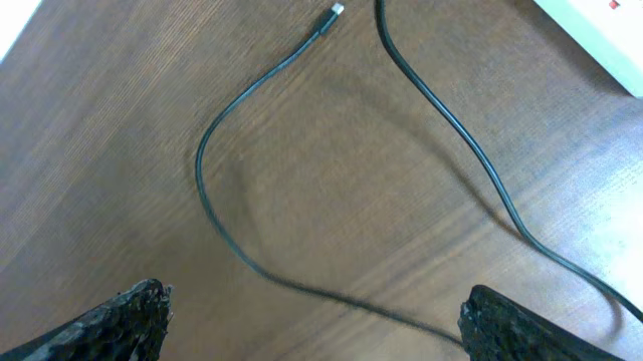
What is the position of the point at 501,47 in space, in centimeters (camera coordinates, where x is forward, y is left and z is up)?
(22.1, -12.5, 9.0)

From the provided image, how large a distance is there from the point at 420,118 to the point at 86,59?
30.9 centimetres

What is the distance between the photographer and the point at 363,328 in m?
0.254

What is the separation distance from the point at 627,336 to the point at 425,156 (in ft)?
0.570

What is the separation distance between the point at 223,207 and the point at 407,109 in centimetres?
16.9

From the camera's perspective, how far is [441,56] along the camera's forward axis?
9.07 inches

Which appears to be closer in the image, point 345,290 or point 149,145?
point 345,290

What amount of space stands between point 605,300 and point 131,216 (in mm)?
378

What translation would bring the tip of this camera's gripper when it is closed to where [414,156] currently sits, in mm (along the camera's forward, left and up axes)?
(144, -70, 52)

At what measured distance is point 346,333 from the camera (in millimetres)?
258

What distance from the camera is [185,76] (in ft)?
0.921

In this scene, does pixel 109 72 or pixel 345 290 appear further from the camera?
pixel 109 72

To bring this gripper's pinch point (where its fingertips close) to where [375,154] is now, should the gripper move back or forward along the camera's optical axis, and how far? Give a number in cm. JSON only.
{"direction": "forward", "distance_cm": 15.0}

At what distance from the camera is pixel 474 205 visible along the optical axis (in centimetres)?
23.0

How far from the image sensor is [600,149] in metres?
0.210

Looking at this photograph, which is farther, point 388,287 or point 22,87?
point 22,87

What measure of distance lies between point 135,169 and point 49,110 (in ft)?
0.379

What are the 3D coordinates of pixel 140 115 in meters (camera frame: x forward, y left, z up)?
(0.294, 0.162, 0.058)

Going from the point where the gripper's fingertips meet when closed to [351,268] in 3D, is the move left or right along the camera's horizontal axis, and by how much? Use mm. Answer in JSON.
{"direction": "right", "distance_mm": 26}

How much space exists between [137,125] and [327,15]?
194 millimetres

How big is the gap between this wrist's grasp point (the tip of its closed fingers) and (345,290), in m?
0.171

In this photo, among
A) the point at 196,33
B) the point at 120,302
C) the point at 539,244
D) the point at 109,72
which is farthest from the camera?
the point at 109,72

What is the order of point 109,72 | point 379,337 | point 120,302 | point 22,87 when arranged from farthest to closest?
point 22,87 > point 109,72 > point 379,337 > point 120,302

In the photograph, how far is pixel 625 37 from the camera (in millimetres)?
182

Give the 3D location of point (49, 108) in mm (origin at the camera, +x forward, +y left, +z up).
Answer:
(319, 266, 70)

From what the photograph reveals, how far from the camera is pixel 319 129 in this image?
0.254m

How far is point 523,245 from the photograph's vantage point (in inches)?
8.80
